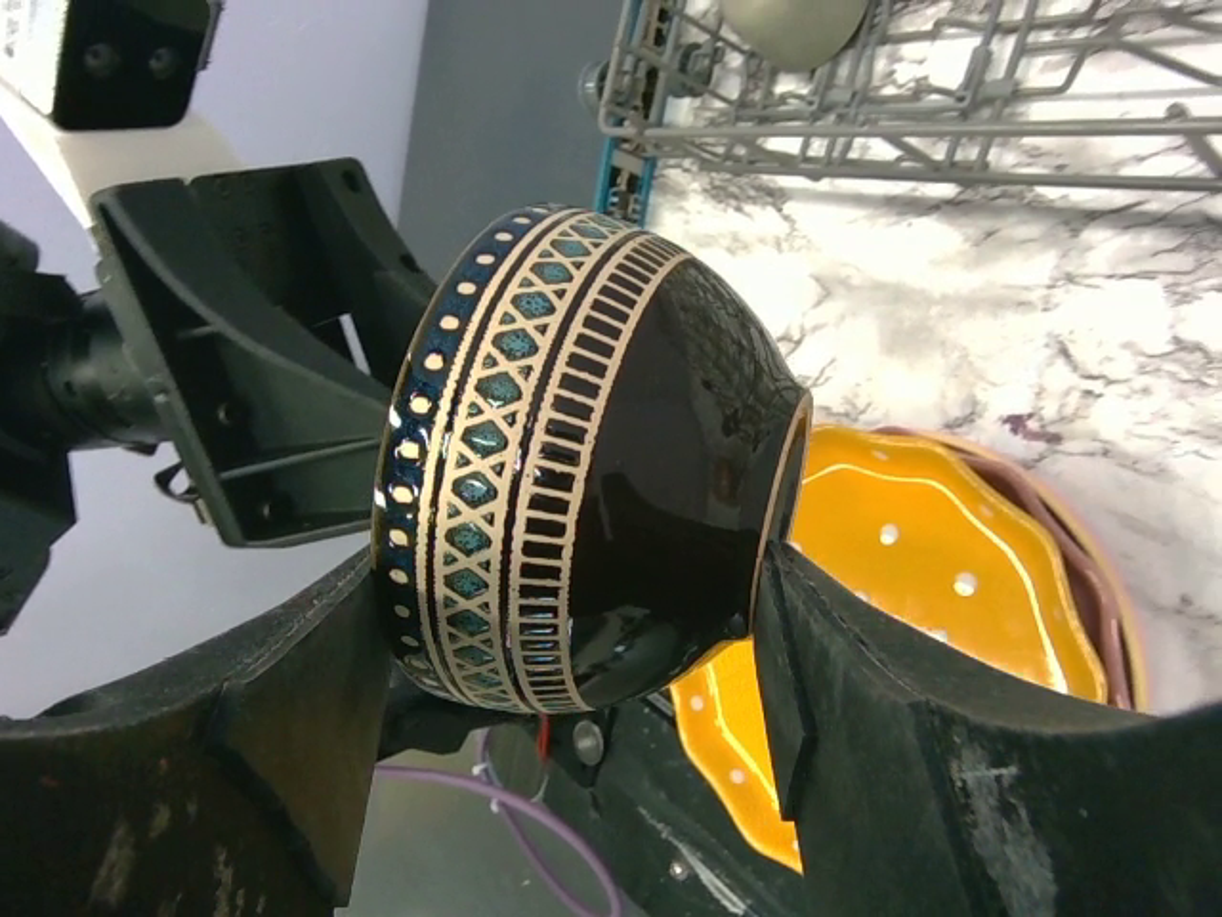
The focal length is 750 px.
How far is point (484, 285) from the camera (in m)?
0.123
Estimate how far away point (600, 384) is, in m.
0.119
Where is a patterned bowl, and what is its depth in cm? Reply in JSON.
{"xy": [596, 440], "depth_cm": 11.7}
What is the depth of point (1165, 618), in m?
0.280
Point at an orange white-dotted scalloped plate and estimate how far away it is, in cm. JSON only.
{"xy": [898, 516], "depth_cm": 30.9}
